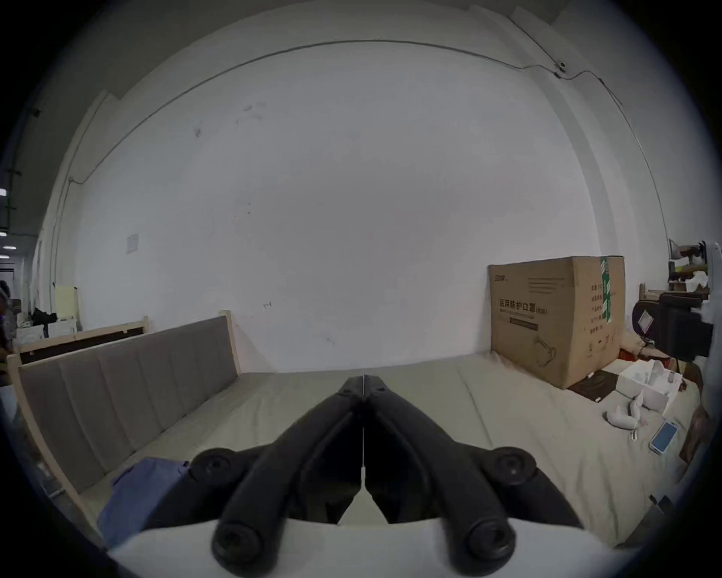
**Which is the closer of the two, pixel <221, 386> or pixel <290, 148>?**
Pixel <221, 386>

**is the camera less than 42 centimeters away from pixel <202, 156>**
No

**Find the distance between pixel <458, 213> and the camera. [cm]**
Roughly 107.7 centimeters

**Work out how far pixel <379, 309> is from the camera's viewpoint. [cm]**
Roughly 109.1 centimeters

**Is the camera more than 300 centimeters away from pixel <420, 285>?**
No

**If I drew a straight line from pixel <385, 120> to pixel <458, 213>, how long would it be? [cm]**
Roughly 73.9 centimeters

